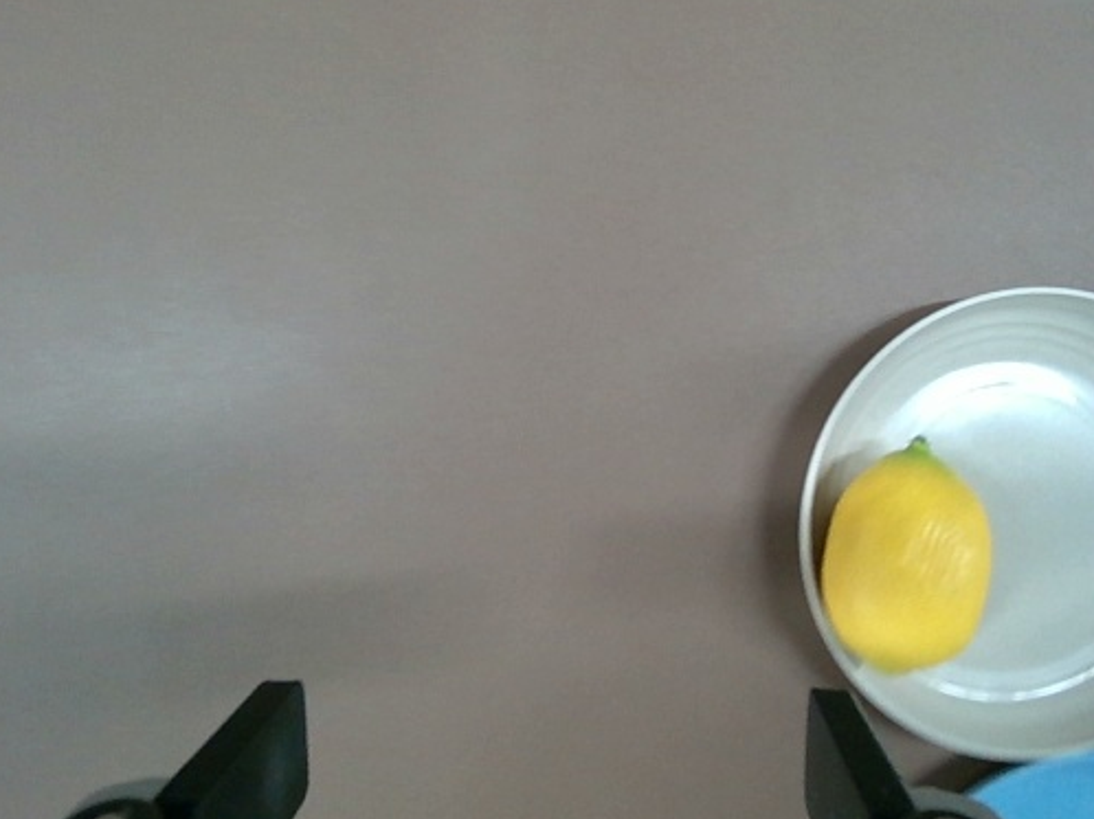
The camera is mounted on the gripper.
1. how wide the lemon is? Roughly is fine.
~3 inches
2. Along the viewing direction, how far away is the lemon? Roughly is fine.
~12 inches
